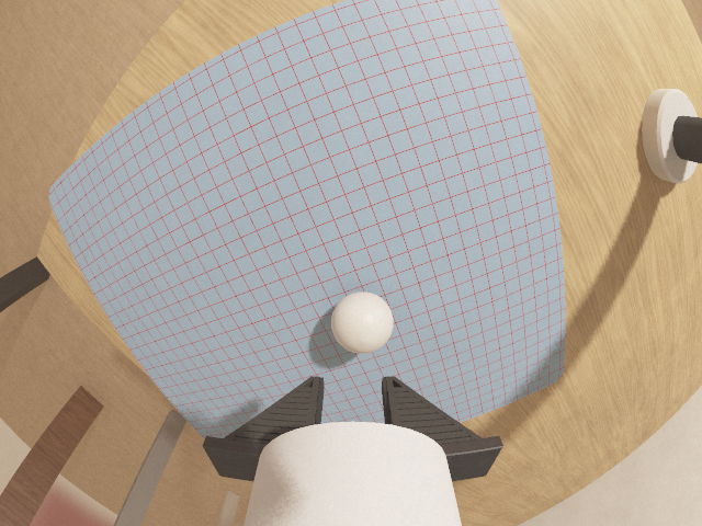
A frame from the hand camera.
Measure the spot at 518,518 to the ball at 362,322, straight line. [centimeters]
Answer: 65.2
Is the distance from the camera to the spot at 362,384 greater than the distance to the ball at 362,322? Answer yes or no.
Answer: yes
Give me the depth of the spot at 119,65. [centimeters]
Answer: 73.1
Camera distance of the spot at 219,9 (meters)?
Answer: 0.153
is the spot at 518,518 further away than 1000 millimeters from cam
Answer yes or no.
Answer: no
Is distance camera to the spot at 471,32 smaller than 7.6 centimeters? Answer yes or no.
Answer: no
